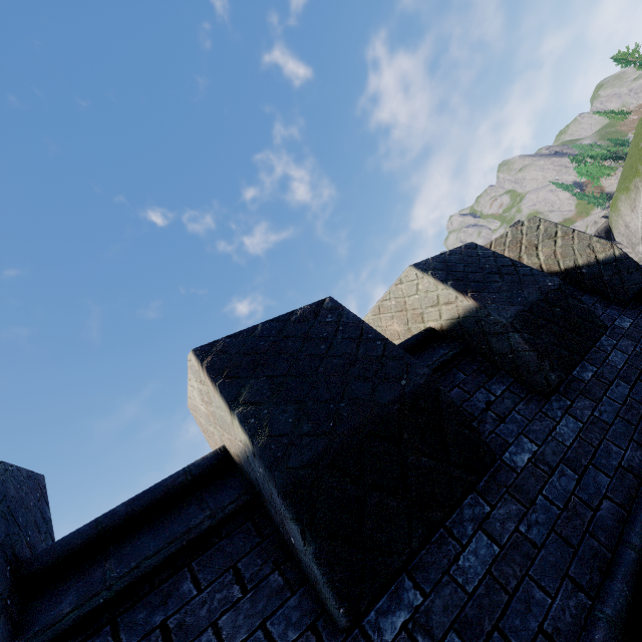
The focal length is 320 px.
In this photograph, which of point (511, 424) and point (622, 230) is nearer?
point (511, 424)

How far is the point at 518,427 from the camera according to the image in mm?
2656

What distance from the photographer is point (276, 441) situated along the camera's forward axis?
1789mm

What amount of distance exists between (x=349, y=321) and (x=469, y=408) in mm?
1286

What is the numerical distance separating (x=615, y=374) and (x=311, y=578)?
11.7ft

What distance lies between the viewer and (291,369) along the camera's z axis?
2.22 meters

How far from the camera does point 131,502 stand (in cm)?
198

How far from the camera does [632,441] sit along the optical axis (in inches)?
105

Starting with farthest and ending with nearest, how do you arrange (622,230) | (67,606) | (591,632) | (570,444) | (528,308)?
(622,230), (528,308), (570,444), (591,632), (67,606)

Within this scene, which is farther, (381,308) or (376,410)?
(381,308)

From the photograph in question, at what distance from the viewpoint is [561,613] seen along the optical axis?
174cm

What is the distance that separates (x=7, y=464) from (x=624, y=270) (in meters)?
6.93

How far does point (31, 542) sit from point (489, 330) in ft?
12.5

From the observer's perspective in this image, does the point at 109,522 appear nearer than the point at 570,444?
Yes

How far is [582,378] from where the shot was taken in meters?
3.19

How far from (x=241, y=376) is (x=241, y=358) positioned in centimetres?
17

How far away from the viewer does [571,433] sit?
8.73 feet

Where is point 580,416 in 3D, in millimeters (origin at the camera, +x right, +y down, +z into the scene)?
(2270, 839, 2811)

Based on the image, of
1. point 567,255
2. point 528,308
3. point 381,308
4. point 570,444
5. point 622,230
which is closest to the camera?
point 570,444

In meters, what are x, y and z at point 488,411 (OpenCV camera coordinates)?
(1.43, 0.78, 2.76)

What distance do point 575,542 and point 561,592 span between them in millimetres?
351

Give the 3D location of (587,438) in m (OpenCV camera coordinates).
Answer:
(2.19, 0.97, 2.64)

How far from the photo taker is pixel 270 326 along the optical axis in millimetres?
2555
